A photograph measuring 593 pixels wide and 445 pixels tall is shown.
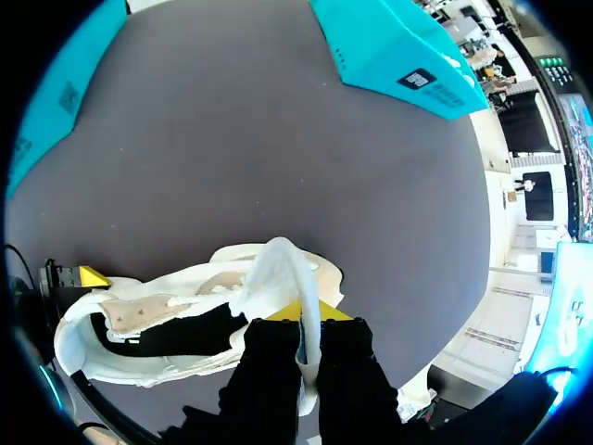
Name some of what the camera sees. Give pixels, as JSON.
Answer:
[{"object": "tongue", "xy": [278, 269]}]

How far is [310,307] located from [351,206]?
0.560 feet

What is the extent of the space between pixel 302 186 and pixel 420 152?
24.6 cm

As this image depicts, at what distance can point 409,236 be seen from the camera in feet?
0.931

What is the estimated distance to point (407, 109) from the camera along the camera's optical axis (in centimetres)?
28.7

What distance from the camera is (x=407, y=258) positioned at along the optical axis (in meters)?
0.284

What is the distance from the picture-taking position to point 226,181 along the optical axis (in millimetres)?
179

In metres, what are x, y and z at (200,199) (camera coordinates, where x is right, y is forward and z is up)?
(-0.107, 0.169, 0.028)

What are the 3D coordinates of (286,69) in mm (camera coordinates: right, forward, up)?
(-30, 196, 213)

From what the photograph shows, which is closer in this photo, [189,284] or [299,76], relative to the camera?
[189,284]

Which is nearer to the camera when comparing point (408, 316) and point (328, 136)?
point (328, 136)

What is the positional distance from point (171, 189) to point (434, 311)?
0.502 metres

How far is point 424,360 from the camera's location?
0.352m

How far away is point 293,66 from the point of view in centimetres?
19.9

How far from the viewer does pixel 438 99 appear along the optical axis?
0.259 metres

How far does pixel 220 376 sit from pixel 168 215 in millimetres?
202

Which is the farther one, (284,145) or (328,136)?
(328,136)

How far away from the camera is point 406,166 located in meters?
0.280
